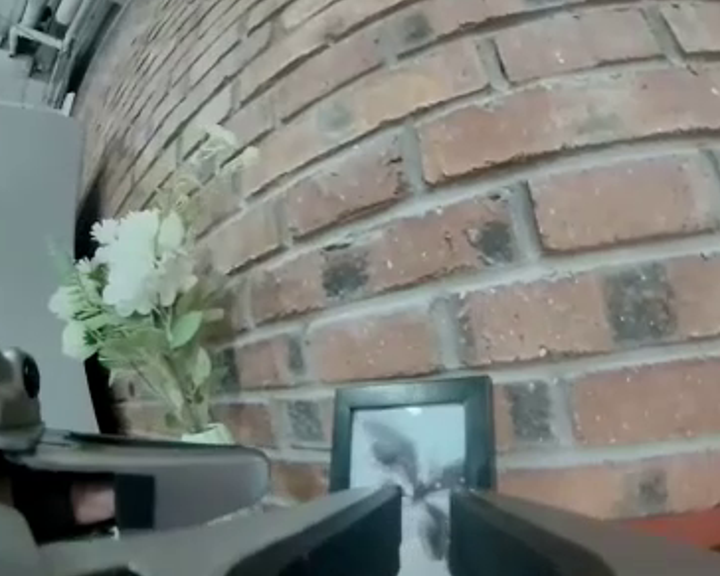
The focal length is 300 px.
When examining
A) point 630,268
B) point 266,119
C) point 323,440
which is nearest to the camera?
point 630,268

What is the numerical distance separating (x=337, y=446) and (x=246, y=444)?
157 millimetres

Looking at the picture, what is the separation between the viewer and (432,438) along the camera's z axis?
0.505 ft

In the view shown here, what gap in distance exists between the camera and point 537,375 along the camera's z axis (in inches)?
5.69

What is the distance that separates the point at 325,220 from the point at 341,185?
0.03 meters

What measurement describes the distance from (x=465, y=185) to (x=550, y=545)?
0.18 meters

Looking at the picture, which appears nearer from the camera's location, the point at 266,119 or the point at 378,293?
the point at 378,293

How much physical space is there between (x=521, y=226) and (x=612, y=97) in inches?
3.90

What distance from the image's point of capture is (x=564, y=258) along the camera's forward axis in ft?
0.46

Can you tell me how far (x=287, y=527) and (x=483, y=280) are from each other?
0.503 ft

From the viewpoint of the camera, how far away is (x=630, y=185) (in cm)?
12.1

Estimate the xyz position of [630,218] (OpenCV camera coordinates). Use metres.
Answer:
(0.140, -0.045, 0.120)

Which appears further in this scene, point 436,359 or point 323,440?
point 323,440

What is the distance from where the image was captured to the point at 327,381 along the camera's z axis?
8.99 inches

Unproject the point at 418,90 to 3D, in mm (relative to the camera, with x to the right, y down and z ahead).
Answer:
(34, -139, 194)

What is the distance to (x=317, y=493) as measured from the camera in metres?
0.24

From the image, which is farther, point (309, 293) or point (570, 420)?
point (309, 293)

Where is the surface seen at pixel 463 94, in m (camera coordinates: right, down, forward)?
(0.061, -0.129, 0.176)

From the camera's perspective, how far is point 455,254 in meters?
0.18

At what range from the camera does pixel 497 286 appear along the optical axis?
16.1 centimetres

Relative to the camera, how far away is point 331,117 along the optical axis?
0.23m

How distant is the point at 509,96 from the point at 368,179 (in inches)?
4.19

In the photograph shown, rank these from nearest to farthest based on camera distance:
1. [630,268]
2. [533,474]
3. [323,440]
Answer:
[630,268]
[533,474]
[323,440]
